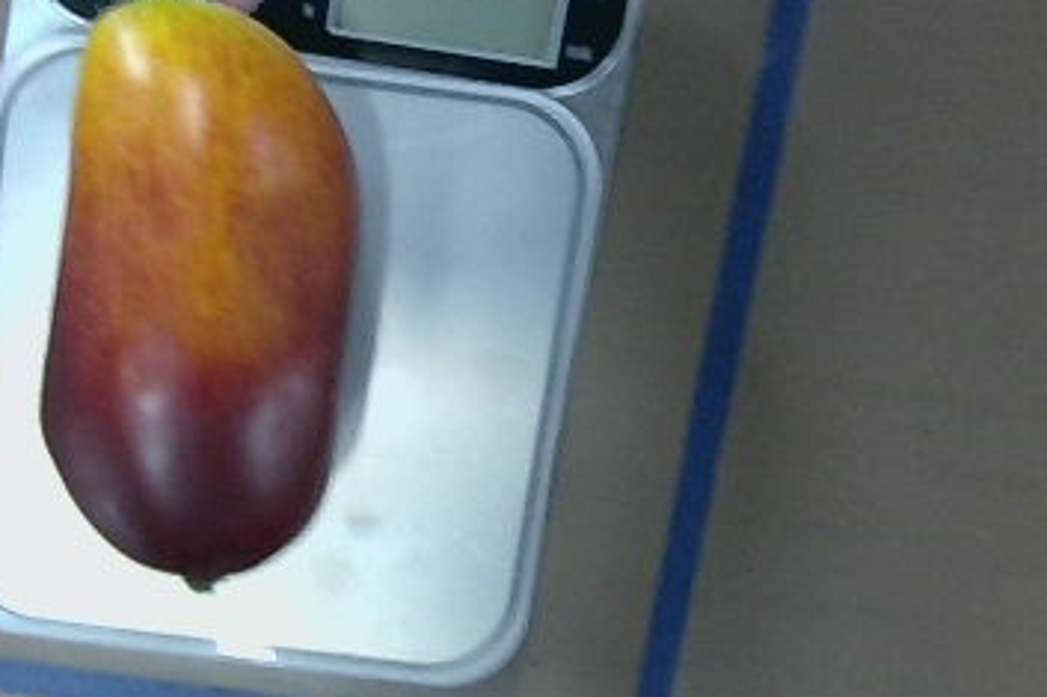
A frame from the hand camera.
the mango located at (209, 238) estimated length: 10.8 centimeters
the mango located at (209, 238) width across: 5.7 centimeters
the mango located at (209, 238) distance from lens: 25.3 centimeters
